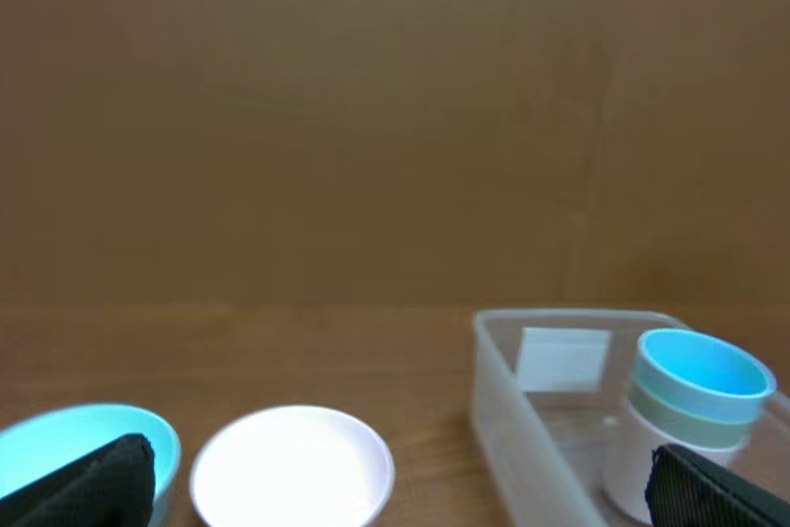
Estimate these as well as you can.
Prompt: After exchanging the two side halves of this picture, would the left half contain the cup?
Response: Yes

Prompt: Is the cup lost if only the right half of the frame is kept?
Response: No

